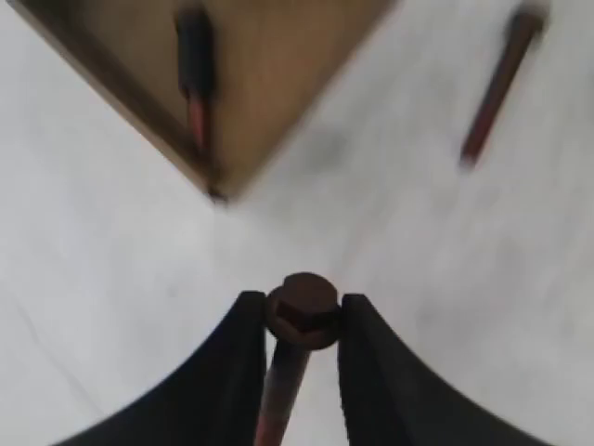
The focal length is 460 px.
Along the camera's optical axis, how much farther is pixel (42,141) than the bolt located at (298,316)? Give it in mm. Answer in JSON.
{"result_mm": 173}
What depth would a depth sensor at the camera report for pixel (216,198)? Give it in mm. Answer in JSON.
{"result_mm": 240}
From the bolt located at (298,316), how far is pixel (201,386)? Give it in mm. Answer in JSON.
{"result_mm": 35}
